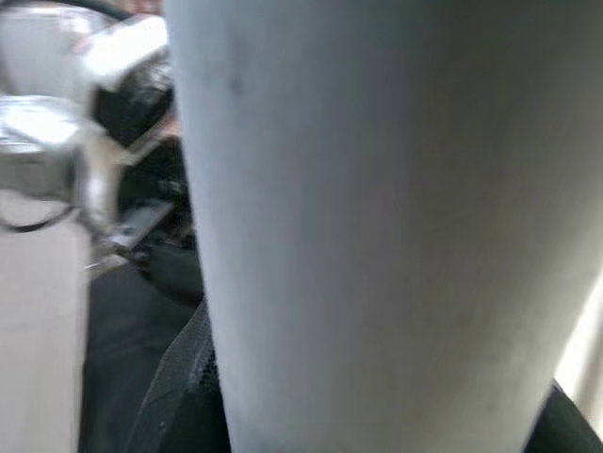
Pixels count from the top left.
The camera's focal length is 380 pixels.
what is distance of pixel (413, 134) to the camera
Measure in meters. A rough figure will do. Approximately 0.04 meters
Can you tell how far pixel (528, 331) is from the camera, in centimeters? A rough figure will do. Approximately 5 centimeters
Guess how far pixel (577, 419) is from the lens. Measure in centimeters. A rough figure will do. Approximately 6 centimeters
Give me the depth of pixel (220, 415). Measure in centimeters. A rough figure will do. Approximately 6 centimeters
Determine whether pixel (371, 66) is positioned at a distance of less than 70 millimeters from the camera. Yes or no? Yes
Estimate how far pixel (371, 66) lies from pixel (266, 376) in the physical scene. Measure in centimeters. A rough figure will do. Approximately 5 centimeters
